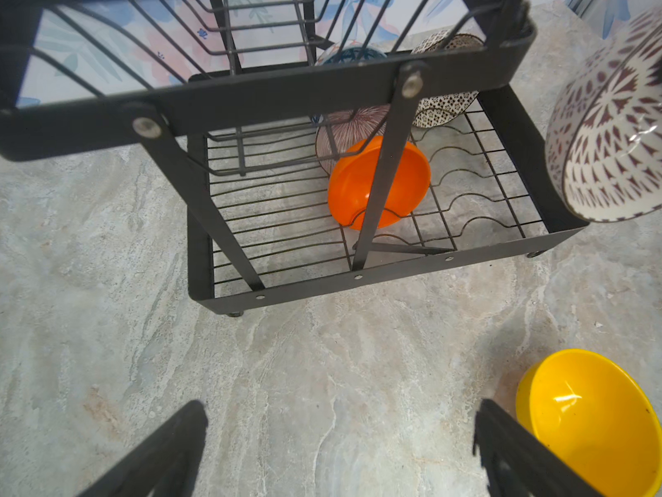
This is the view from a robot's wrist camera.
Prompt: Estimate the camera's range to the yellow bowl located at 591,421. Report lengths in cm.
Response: 25.6

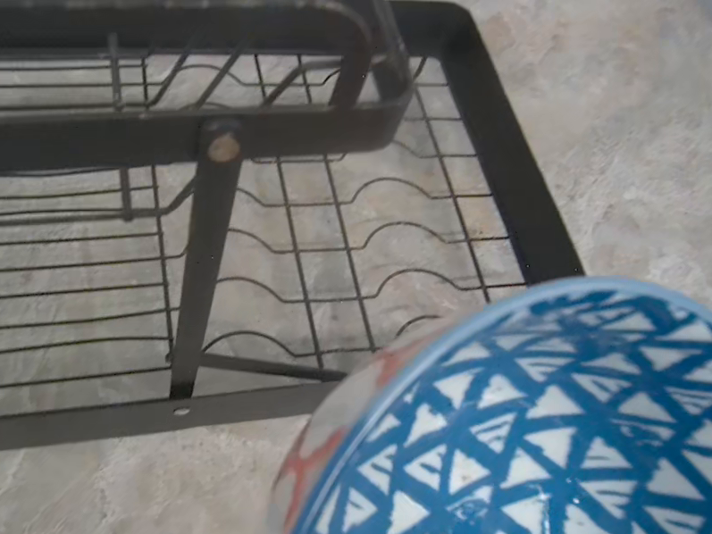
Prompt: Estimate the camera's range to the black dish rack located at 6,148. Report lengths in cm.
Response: 13.5

